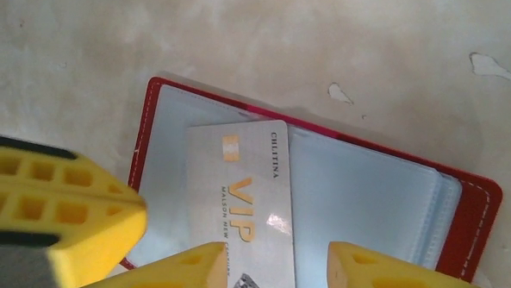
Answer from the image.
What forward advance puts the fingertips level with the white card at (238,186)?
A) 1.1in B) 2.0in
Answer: B
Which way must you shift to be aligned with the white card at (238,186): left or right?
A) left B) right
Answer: A
